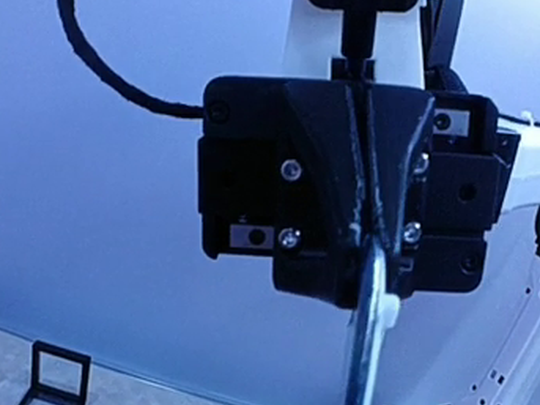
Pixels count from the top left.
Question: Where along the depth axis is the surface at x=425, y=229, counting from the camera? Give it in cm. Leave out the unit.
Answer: 17.8

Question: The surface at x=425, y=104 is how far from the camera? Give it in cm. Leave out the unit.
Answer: 15.4

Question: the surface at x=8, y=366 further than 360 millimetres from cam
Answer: yes

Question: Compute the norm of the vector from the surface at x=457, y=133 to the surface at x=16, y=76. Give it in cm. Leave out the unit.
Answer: 65.3

